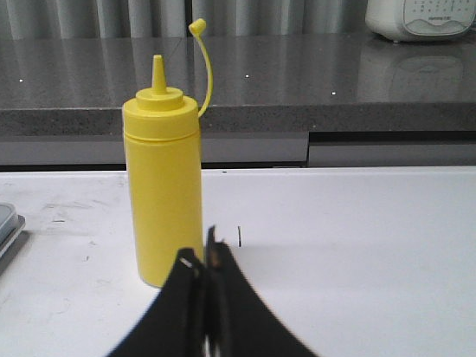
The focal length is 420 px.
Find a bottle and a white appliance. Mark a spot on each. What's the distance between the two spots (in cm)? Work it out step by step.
Bottle: pixel (163, 185), depth ≈ 33.8 cm
White appliance: pixel (424, 0), depth ≈ 82.1 cm
Difference across the image ≈ 56.6 cm
Depth difference = 82.1 − 33.8 = 48.3 cm
Straight-line distance = √(difference across the image² + depth difference²) = √(56.6² + 48.3²) = 74.4 cm
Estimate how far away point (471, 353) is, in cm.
30.8
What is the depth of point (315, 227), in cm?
46.5
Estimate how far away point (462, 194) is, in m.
0.518
